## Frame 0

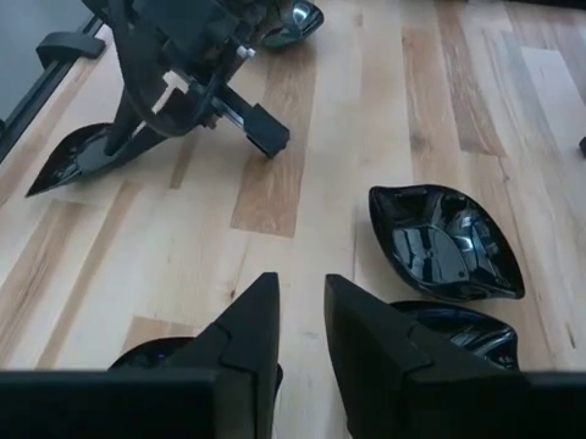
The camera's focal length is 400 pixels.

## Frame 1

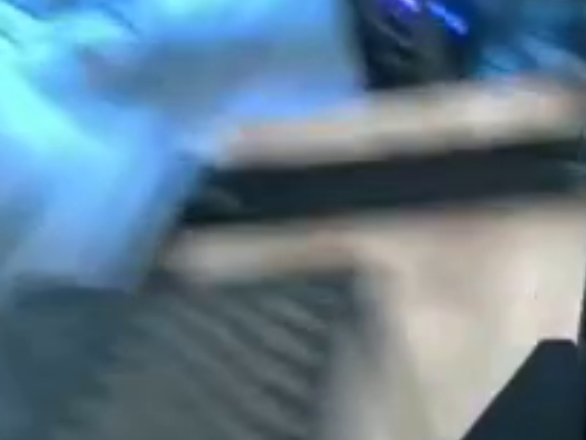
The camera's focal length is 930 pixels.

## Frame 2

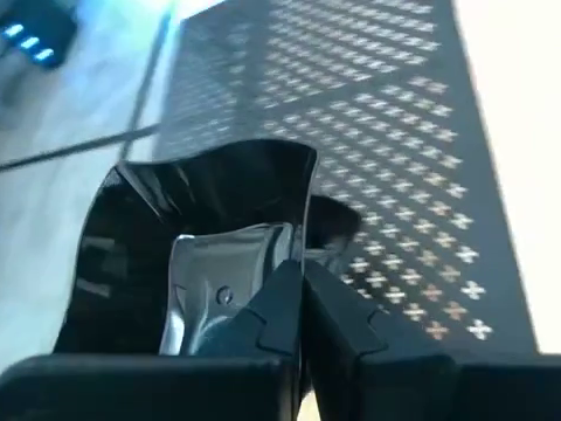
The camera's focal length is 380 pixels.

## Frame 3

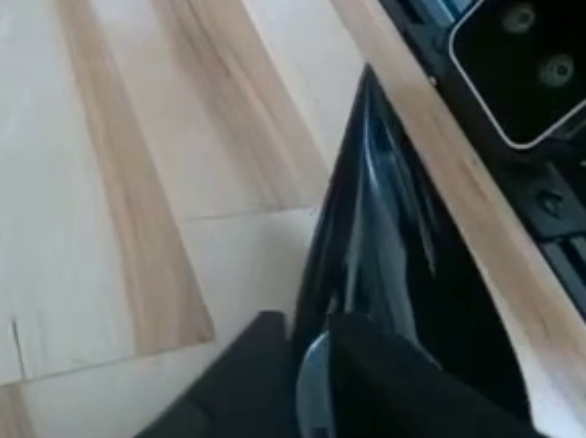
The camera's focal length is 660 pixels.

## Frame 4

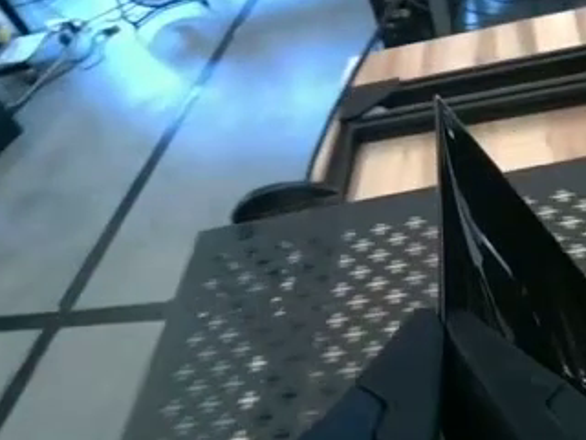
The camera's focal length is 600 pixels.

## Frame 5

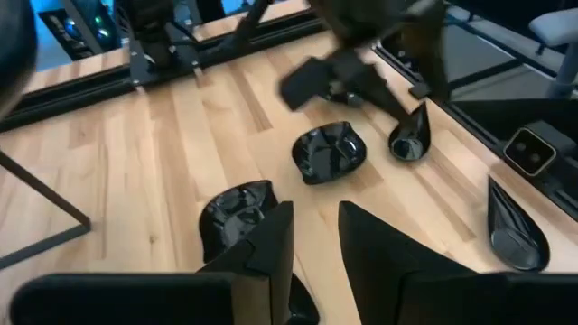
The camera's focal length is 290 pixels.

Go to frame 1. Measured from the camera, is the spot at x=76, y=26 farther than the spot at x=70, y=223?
yes
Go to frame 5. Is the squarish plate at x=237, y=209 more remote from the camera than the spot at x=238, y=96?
no
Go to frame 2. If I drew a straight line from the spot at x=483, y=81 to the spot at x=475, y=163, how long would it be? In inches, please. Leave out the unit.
9.3
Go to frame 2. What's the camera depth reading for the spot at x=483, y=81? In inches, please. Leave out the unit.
14.6
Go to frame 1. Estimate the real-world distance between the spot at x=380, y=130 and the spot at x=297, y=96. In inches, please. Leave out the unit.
91.8
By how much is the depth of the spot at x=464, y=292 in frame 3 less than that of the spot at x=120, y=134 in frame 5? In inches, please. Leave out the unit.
13.2
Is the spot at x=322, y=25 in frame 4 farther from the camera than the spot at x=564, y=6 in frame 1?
yes
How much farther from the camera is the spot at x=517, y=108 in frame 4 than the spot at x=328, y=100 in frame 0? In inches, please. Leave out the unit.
6.2
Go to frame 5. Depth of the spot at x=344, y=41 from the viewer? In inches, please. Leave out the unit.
9.1
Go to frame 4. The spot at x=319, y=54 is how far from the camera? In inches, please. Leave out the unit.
112.1
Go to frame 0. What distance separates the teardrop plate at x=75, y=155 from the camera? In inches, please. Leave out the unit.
11.3
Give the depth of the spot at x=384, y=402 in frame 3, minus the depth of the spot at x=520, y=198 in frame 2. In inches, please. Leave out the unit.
-9.3
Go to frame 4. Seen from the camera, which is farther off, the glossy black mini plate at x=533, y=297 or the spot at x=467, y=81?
spot at x=467, y=81
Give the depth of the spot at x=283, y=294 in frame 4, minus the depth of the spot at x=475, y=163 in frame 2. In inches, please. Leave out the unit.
2.9
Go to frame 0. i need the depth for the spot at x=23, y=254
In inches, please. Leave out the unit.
9.9
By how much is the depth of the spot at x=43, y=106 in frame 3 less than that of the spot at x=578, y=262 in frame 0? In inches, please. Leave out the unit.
6.4
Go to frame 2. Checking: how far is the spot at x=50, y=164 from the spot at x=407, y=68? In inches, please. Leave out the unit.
104.2
